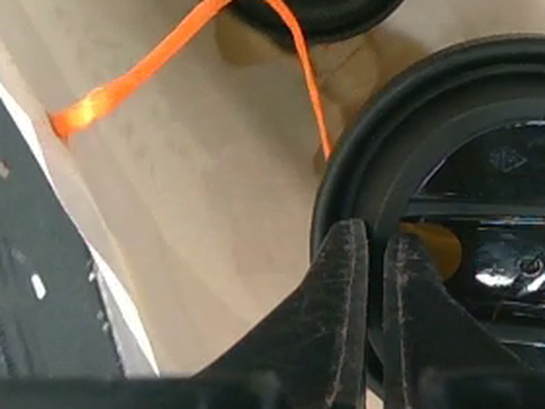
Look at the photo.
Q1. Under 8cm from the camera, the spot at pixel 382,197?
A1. Nope

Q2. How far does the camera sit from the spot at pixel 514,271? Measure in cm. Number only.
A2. 14.5

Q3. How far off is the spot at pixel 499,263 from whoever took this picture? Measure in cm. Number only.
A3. 14.4

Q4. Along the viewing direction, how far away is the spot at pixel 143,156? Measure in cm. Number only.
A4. 22.7

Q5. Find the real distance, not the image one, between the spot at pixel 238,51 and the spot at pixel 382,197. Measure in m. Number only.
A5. 0.213

